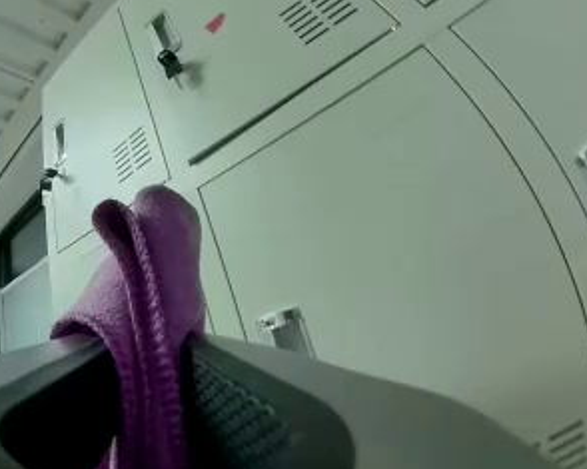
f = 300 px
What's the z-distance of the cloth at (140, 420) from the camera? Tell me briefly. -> Approximately 8.4 centimetres.
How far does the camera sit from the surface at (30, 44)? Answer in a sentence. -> I'd estimate 103.6 centimetres.
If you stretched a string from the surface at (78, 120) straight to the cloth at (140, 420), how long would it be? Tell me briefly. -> Roughly 53.8 centimetres.
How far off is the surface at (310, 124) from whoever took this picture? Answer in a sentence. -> The surface at (310, 124) sits about 29.0 centimetres away.
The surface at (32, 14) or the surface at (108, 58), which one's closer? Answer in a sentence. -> It's the surface at (108, 58).
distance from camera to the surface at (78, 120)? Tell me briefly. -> About 41.8 centimetres.
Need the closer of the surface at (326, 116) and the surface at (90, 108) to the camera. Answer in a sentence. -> It looks like the surface at (326, 116) is nearer.
